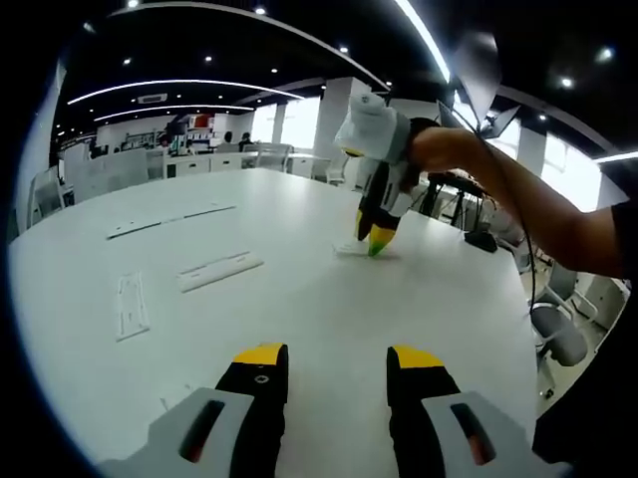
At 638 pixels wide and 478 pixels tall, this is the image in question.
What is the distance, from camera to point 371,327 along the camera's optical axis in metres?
0.178

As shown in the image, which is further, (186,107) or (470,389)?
(186,107)

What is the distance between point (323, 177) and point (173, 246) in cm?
343.7

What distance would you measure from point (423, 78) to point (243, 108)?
540.1 cm

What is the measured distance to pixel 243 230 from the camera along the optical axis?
320mm

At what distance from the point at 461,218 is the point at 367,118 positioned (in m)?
1.578

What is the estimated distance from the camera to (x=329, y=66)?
3.133 meters

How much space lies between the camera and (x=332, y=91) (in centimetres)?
367.4

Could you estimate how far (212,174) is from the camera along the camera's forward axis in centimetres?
79.0

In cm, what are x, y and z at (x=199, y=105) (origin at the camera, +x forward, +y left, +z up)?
(437.4, 409.7, 432.8)

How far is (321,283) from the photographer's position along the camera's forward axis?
22.7cm

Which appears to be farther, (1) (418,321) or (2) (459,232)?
(2) (459,232)

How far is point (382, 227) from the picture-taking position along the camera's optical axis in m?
0.260

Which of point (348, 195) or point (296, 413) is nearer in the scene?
point (296, 413)

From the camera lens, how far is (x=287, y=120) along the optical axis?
533.6 cm

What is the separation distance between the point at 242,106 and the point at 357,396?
7.529m

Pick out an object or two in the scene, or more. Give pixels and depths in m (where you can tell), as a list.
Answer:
- flat plate (131, 306)
- short white strip (220, 270): 0.215 m

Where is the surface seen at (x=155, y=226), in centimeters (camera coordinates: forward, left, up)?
(28.1, 32.6, 3.6)
